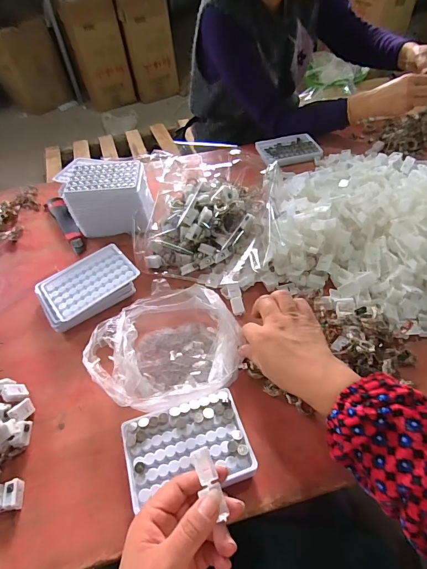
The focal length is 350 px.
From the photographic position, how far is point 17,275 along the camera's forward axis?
61.3cm

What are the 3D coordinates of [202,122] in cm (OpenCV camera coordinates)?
(-3.4, -49.1, 106.1)

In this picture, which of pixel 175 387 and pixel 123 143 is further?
pixel 123 143

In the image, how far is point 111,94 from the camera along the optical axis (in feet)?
7.392

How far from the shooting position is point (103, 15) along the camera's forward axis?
1.919 m

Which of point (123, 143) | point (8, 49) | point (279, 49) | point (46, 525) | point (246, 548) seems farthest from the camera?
point (8, 49)

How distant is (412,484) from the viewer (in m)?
0.279

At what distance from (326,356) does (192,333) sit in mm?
205

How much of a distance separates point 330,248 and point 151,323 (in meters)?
0.300

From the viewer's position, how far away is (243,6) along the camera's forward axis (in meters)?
0.756

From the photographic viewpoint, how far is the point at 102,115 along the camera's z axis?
7.000 ft

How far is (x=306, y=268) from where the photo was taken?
1.793 feet

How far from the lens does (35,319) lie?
1.783 ft

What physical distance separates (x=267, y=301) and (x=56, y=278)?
1.097 ft

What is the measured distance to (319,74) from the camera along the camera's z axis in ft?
6.683

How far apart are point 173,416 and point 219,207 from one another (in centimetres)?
32.8

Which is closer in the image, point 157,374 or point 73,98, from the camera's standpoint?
point 157,374

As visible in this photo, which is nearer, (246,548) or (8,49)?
(246,548)

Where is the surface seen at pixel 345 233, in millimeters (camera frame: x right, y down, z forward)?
(207, -79, 550)

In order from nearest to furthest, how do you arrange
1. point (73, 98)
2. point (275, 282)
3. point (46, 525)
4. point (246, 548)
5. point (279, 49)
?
point (46, 525) → point (246, 548) → point (275, 282) → point (279, 49) → point (73, 98)

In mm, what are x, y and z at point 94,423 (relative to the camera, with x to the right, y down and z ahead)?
(-145, 170, 428)

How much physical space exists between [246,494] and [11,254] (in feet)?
1.853

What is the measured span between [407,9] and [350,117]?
167.7 cm
